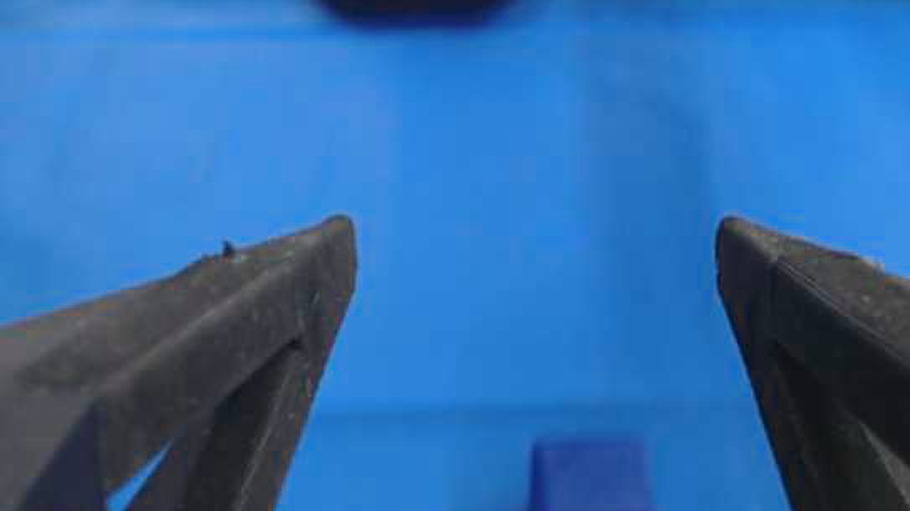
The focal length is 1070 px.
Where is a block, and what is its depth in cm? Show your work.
Position in the image: (590, 500)
Opposite edges: (528, 499), (651, 499)
Apparent span = 651 - 528 = 123 px
Real span ≈ 4.0 cm
Depth = focal length * real span / apparent span = 1070 * 4.0 / 123 = 34.8 cm
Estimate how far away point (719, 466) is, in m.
0.408
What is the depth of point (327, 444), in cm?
41.1
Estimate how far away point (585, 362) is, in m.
0.443
